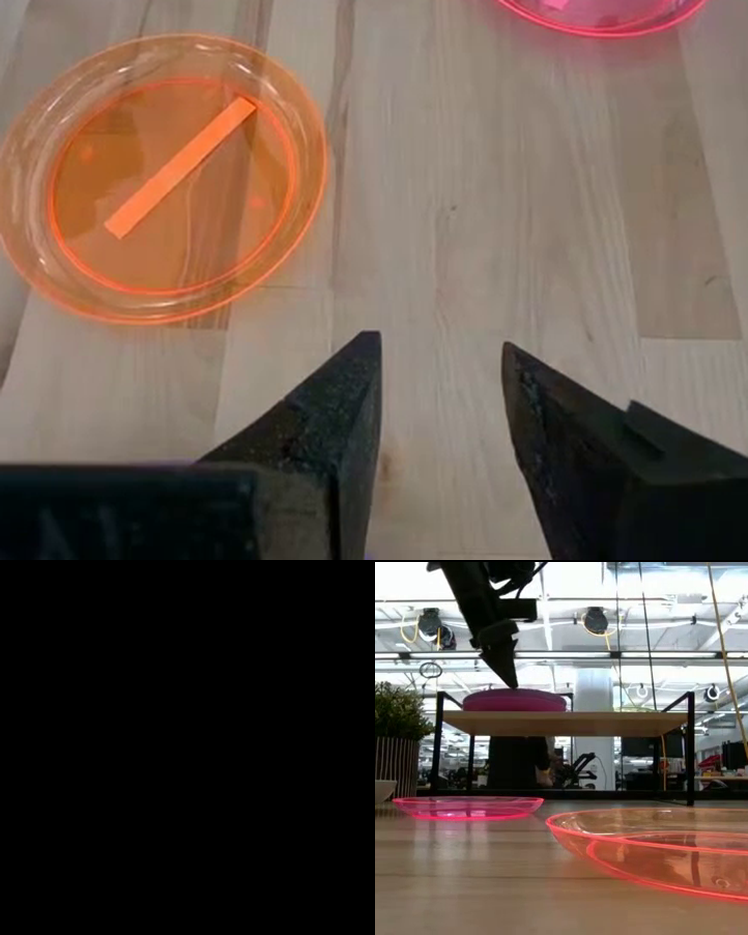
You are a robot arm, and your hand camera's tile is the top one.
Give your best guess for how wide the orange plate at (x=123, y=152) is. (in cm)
16 cm
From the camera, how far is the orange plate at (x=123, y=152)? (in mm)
278 mm
